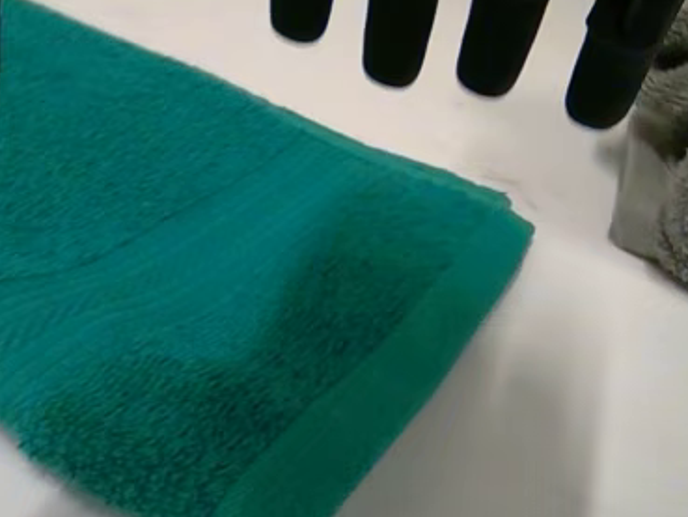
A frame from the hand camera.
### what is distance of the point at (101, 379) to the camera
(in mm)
Its depth is about 208 mm.

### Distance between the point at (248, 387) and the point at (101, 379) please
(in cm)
I get 4.3 cm.

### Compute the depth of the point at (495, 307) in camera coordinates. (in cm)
Estimated at 26.2 cm.

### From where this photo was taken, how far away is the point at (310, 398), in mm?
It's roughly 219 mm from the lens.

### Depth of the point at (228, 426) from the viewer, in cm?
Close to 20.6 cm.

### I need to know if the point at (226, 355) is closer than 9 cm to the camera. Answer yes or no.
No.

